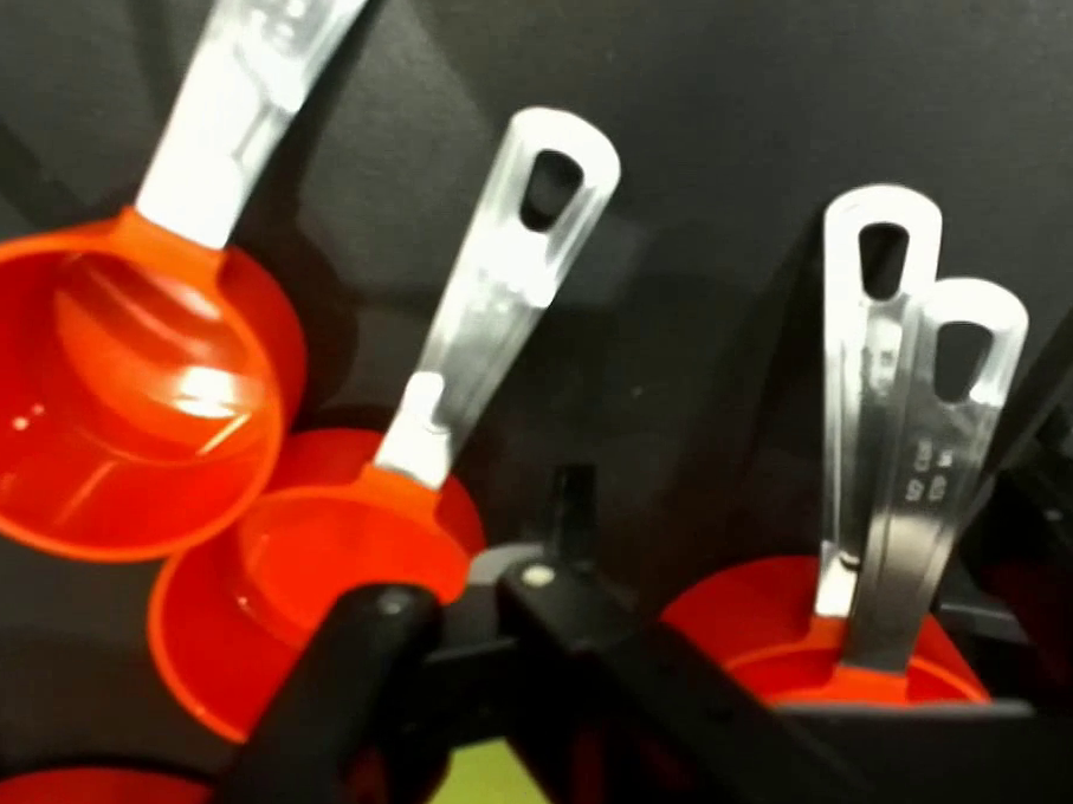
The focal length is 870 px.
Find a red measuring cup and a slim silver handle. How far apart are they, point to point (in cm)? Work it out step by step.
Red measuring cup: pixel (316, 531), depth ≈ 19.3 cm
Slim silver handle: pixel (511, 267), depth ≈ 15.1 cm
Offset in the image plane ≈ 7.1 cm
Depth offset = 19.3 - 15.1 = 4.2 cm
Straight-line distance = √(offset in the image plane² + depth offset²) = √(7.1² + 4.2²) = 8.2 cm
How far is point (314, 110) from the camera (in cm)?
14.8
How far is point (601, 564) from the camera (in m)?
0.21
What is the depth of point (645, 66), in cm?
14.5
